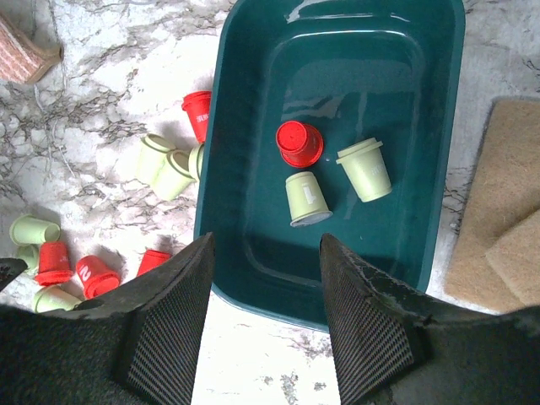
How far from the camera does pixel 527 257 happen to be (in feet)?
0.69

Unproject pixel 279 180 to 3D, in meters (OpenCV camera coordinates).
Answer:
(0.007, -0.021, 0.294)

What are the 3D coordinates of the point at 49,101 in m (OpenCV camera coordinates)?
(-0.273, -0.126, 0.402)

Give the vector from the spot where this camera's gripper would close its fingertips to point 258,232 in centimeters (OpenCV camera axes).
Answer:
(-0.6, 0.7, 15.0)

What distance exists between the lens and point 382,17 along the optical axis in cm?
25.5

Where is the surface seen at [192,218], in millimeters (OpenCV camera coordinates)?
(-78, 14, 328)

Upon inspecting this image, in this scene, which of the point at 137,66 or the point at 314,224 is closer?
the point at 314,224

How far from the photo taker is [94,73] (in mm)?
377

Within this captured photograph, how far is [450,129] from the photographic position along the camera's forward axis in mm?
194

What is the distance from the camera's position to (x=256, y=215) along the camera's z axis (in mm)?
300

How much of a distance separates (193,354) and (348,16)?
0.27m

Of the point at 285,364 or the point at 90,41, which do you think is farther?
the point at 90,41

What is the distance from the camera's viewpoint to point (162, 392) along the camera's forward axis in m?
0.08

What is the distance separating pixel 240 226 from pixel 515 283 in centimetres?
20.7

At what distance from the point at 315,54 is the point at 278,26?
3.9 cm

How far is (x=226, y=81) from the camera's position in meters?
0.25

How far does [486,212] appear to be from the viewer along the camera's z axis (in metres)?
0.24

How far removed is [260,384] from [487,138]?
0.28 metres

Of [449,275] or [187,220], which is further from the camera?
[187,220]

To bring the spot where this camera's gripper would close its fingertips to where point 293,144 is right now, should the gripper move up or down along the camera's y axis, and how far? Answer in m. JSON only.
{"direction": "up", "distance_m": 0.062}

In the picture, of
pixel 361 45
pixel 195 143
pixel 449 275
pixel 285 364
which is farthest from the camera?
pixel 195 143

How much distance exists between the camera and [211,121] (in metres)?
0.25

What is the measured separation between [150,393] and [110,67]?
388 mm

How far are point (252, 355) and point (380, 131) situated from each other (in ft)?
0.74

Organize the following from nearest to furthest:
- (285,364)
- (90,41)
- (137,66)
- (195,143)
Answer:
(285,364), (195,143), (137,66), (90,41)

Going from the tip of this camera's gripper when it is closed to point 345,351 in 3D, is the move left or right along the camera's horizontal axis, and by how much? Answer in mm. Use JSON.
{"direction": "right", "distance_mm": 27}

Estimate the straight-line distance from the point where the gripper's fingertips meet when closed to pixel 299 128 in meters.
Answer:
0.12
